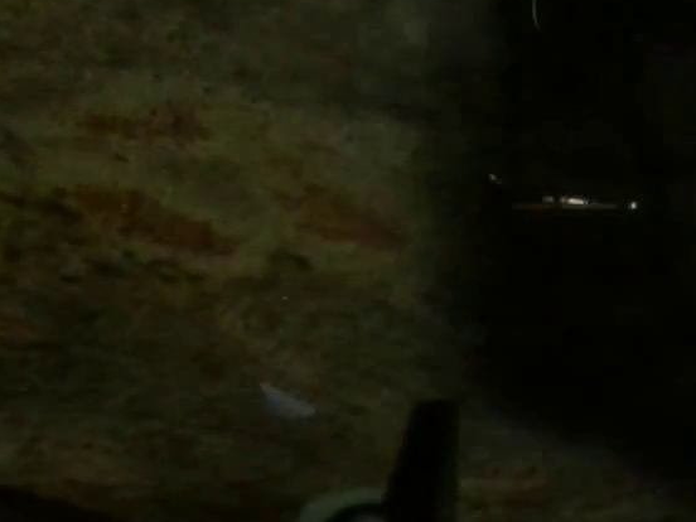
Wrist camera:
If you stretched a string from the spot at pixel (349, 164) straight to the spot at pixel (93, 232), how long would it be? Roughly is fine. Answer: 14 centimetres
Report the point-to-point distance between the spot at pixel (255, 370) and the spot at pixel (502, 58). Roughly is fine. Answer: 20 centimetres
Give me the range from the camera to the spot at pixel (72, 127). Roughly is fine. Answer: 51 centimetres
